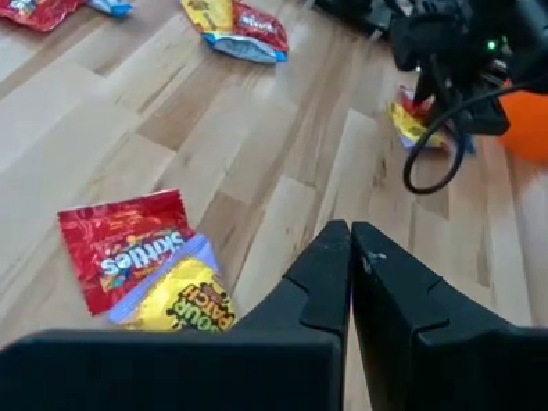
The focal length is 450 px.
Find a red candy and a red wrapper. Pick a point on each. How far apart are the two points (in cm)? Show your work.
Red candy: pixel (258, 25), depth ≈ 53.9 cm
Red wrapper: pixel (122, 236), depth ≈ 30.1 cm
Gap in the image plane ≈ 22.5 cm
Depth gap = 53.9 - 30.1 = 23.8 cm
Straight-line distance = √(gap in the image plane² + depth gap²) = √(22.5² + 23.8²) = 32.8 cm
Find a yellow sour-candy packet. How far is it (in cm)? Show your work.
Pixel: (206, 3)
Edges: (185, 11), (232, 11)
Apparent size = 232 - 185 = 47 px
Physical size ≈ 5.5 cm
Depth = focal length × physical size / apparent size = 450 × 5.5 / 47 = 52.7 cm
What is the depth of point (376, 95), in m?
0.561
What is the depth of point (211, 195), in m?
0.364
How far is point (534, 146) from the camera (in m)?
0.595
